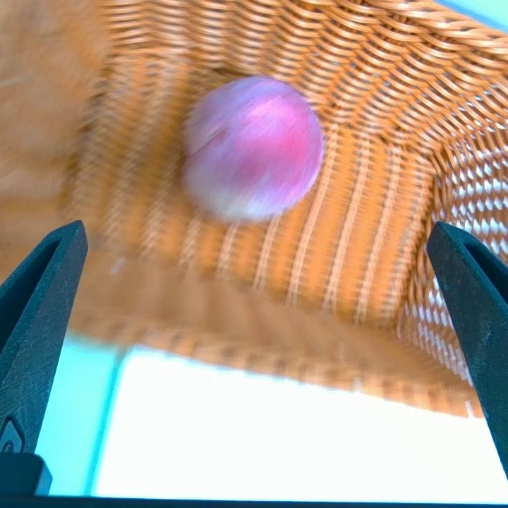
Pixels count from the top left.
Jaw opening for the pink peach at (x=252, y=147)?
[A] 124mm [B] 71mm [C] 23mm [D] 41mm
B
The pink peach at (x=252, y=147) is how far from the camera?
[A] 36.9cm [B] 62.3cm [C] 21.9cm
C
